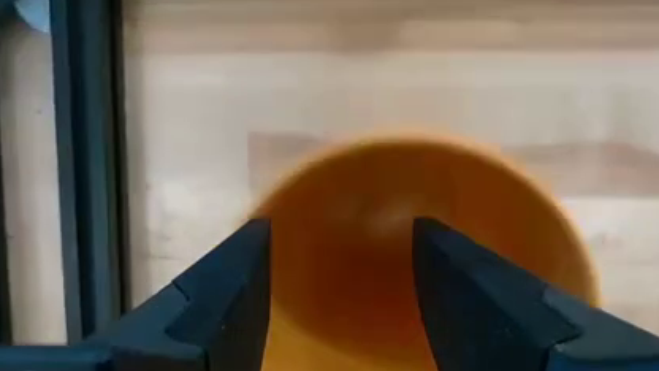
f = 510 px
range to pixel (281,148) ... 20.9 centimetres
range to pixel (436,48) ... 20.3 centimetres
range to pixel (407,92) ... 20.5 centimetres
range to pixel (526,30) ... 20.2 centimetres
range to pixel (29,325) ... 22.0 centimetres
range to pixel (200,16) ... 20.2 centimetres
